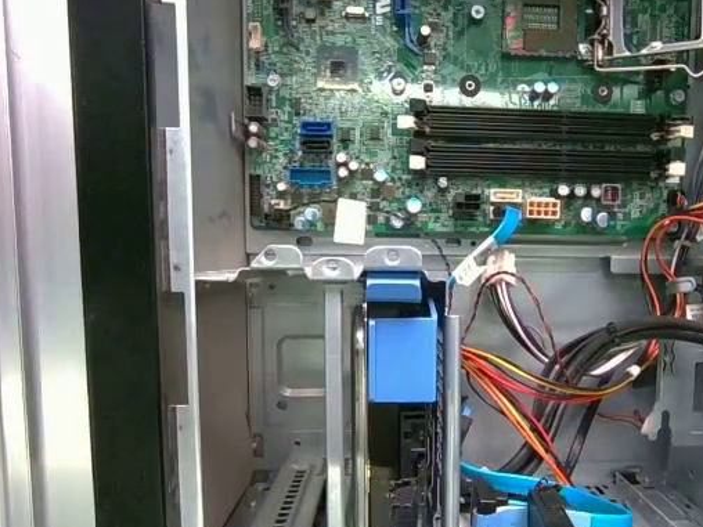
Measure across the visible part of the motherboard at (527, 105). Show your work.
Actual size ≈ 24.0 cm
Opposite edges: (245, 105), (684, 105)
Size in pixels = 684 - 245 = 439 px
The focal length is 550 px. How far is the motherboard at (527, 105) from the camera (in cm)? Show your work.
Distance = focal length * actual size / size in pixels = 550 * 24.0 / 439 = 30.1 cm
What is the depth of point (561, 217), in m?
0.305
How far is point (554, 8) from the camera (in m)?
0.295
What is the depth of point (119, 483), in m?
0.147
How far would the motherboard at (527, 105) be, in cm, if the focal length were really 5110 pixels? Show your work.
Distance = focal length * actual size / size in pixels = 5110 * 24.0 / 439 = 279.4 cm
